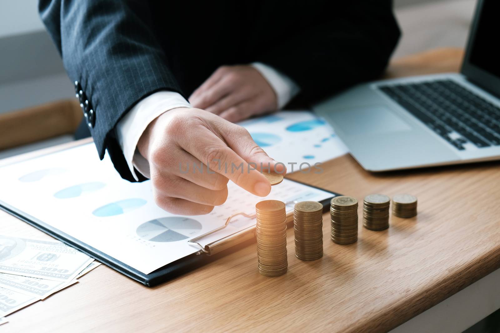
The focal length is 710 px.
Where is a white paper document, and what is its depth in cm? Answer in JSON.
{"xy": [295, 138], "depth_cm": 83.8}
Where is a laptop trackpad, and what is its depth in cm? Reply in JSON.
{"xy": [370, 120], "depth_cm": 86.1}
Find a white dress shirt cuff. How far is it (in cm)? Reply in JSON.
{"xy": [140, 125], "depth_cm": 65.0}
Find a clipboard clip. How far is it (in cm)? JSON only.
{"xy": [222, 227], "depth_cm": 62.1}
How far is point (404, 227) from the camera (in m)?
0.63
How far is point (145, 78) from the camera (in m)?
0.69
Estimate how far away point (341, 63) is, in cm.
99.4
